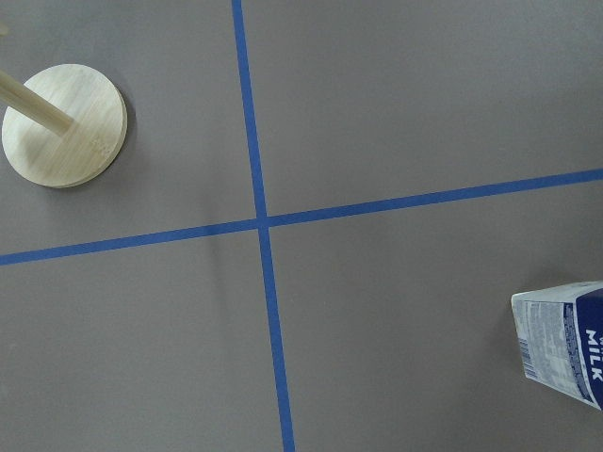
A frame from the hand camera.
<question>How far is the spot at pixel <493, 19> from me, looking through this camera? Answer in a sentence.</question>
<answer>That's 42.4 cm.</answer>
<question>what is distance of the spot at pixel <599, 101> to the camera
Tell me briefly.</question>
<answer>Roughly 40.4 cm from the viewpoint.</answer>
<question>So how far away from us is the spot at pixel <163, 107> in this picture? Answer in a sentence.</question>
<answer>It's about 44.2 cm away.</answer>
